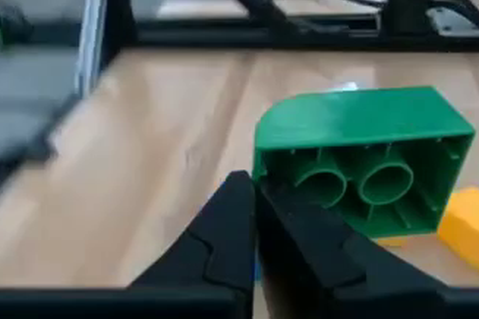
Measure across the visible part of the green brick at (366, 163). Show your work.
Actual span: about 4.5 cm
Opposite edges: (252, 169), (464, 159)
Span in the image = sqrt((464 - 252)^2 + (169 - 159)^2) = 212 px
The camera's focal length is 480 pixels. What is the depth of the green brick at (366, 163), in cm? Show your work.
Distance = focal length * actual span / span in the image = 480 * 4.5 / 212 = 10.2 cm
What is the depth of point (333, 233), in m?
0.073
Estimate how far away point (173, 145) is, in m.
0.449
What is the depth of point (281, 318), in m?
0.080
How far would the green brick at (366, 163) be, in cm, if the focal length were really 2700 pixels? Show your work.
Distance = focal length * actual span / span in the image = 2700 * 4.5 / 212 = 57.3 cm
